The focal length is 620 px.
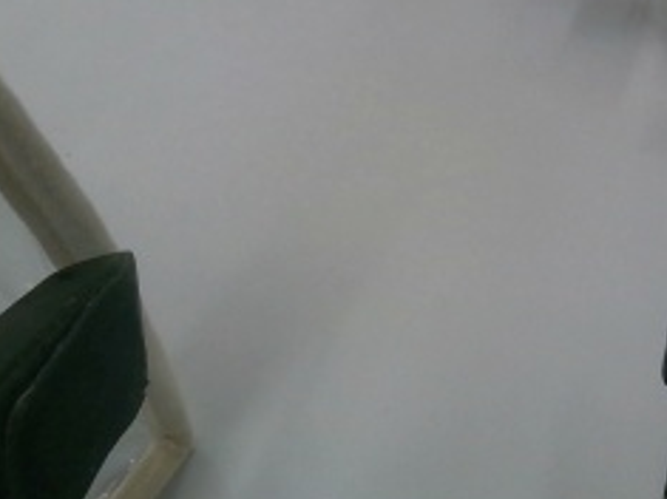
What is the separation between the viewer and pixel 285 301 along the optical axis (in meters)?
0.224

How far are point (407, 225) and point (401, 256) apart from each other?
0.055 ft

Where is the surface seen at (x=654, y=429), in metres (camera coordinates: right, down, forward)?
(0.119, 0.067, 0.227)

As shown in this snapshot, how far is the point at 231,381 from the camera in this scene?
7.94 inches

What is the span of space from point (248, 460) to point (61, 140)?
0.146m

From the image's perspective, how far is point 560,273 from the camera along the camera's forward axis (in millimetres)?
261

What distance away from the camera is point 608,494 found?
0.681 ft

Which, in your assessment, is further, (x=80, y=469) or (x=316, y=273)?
(x=316, y=273)

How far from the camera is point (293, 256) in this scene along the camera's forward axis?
236 mm

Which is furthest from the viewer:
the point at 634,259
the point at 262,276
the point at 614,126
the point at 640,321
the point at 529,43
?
the point at 529,43

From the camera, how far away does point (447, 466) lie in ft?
0.659

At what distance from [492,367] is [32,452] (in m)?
0.186

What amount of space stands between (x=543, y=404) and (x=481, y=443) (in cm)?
3.1

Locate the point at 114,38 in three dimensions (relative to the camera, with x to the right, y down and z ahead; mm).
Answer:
(-101, -98, 284)

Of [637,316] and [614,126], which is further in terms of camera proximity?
[614,126]

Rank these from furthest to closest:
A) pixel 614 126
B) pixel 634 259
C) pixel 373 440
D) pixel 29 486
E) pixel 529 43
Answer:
pixel 529 43 > pixel 614 126 > pixel 634 259 > pixel 373 440 > pixel 29 486

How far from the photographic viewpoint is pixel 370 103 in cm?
29.7

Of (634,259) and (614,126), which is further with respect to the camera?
(614,126)

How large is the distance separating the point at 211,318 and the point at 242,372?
0.89 inches

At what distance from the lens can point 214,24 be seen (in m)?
0.306

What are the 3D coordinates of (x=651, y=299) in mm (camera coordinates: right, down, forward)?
(138, 21, 264)

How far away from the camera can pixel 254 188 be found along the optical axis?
0.251m

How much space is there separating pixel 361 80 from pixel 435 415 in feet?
0.561
